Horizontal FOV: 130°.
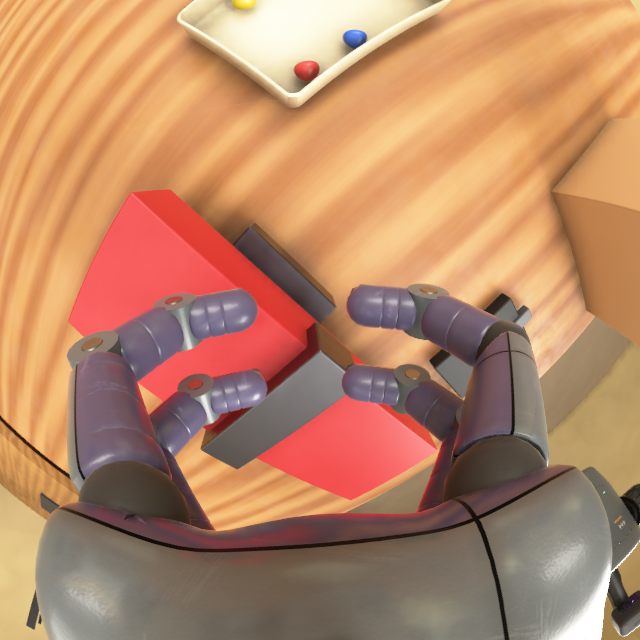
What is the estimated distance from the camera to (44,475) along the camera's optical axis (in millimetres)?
634

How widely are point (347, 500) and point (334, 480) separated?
25.1cm

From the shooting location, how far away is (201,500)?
42.2cm

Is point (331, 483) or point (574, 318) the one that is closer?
point (331, 483)

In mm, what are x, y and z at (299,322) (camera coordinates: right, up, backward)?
(-15, -2, -204)

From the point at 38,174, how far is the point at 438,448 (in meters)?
0.662

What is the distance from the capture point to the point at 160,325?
9.2 cm

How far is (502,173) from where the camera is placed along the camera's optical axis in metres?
0.219

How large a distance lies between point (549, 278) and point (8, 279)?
72.0cm

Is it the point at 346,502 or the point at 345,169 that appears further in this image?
the point at 346,502

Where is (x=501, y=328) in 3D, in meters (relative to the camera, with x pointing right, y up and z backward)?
(0.062, -0.003, -0.083)

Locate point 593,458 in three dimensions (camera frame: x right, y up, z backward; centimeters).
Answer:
(255.7, -129.5, -150.8)

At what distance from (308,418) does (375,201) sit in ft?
0.611

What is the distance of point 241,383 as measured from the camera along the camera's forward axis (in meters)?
0.131

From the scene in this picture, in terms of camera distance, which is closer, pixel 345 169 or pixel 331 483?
pixel 345 169

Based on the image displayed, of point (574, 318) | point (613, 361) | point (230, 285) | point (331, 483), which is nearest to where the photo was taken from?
point (230, 285)

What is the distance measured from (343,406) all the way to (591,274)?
1.192 ft

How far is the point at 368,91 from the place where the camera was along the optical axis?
0.601 feet

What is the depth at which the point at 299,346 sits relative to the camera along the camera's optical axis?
0.183 metres

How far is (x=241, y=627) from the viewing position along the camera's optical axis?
0.045 feet

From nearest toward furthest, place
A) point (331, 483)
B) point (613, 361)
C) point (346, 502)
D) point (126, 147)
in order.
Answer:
point (126, 147)
point (331, 483)
point (346, 502)
point (613, 361)

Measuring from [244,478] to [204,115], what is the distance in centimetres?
47.3

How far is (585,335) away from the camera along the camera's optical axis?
1.536 m
